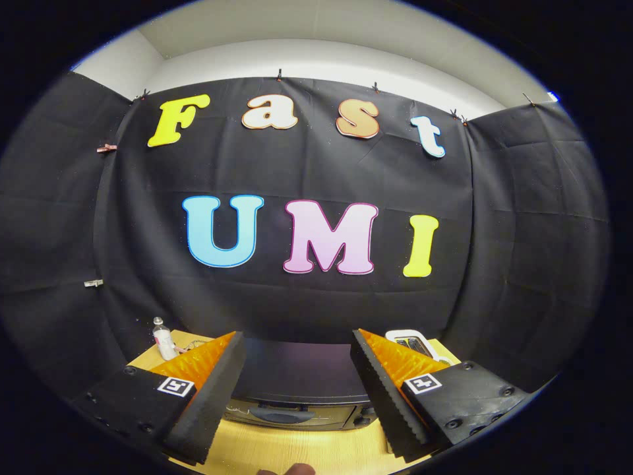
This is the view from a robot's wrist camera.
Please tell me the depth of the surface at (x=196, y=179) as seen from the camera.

From the viewpoint of this photo, the surface at (x=196, y=179) is 73.5 centimeters away.

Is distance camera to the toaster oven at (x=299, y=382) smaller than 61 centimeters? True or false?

True

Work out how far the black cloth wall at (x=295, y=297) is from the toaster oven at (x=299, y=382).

The direct distance between the black cloth wall at (x=295, y=297) and the toaster oven at (x=299, y=382) works out to 48.9 centimeters.

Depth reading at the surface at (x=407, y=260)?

The camera is separated from the surface at (x=407, y=260) by 87.1 centimeters.

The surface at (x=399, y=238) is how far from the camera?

The camera sees the surface at (x=399, y=238) at a depth of 86.5 centimeters.

